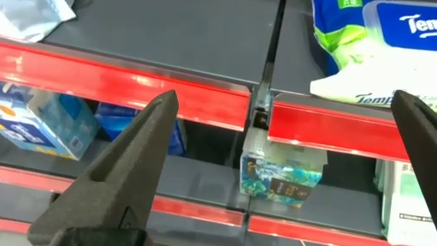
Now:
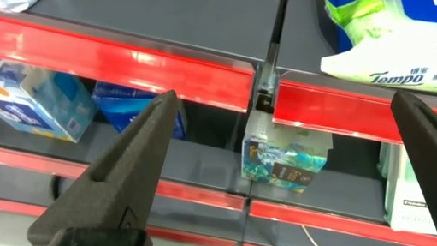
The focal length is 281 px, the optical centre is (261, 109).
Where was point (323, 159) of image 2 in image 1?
[319, 174]
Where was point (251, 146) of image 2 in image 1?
[249, 162]
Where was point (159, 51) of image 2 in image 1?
[159, 75]
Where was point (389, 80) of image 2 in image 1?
[373, 100]
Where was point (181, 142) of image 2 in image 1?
[181, 159]
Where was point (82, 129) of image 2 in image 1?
[84, 147]
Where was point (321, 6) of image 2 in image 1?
[311, 32]
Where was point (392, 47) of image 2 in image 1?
[374, 71]
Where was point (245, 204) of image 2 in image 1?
[243, 219]
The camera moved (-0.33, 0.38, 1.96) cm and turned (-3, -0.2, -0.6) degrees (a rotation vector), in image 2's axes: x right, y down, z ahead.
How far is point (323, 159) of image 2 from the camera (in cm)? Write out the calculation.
In image 1: (319, 174)
Lens distortion: small
Without the rotation = (319, 174) rotated by (3, 0.2, 0.6) degrees = (319, 159)
Disparity in x = 319 - 323 = -4 px, too small to triangulate
Estimated depth: about 43.8 cm
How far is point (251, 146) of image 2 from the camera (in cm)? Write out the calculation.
In image 1: (249, 162)
Lens distortion: small
Without the rotation = (249, 162) rotated by (3, 0.2, 0.6) degrees = (250, 147)
Disparity in x = 250 - 251 = -1 px, too small to triangulate
Estimated depth: about 45.1 cm
